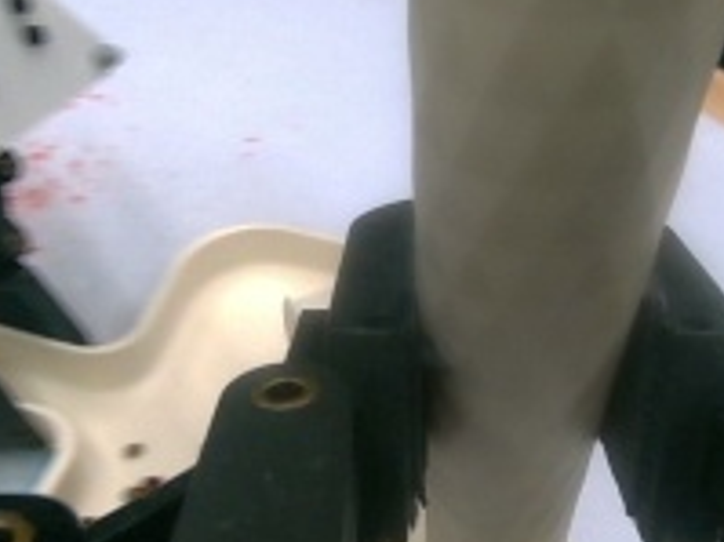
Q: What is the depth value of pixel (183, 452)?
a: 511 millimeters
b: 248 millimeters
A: b
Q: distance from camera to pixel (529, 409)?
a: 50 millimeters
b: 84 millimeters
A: b
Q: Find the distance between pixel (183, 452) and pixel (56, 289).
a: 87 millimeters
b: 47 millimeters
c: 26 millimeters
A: a
